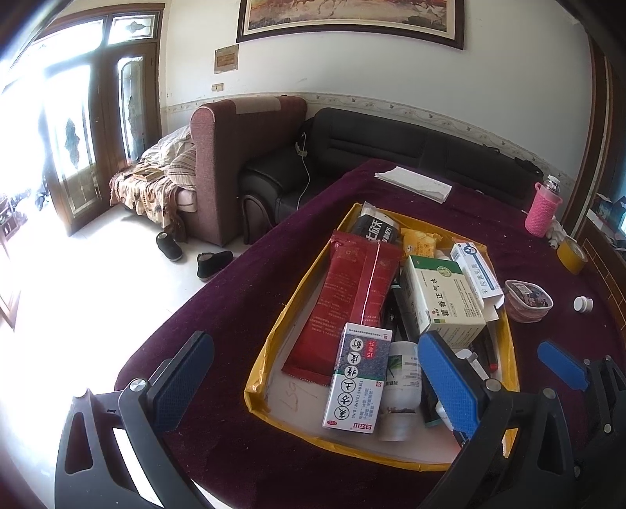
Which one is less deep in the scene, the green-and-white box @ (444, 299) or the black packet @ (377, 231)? green-and-white box
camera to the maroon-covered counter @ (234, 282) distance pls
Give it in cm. 25.7
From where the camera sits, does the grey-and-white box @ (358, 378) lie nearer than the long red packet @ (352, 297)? Yes
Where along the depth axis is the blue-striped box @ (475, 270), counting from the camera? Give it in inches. 9.6
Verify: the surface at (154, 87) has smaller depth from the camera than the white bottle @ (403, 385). No
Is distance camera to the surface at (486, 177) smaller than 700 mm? No
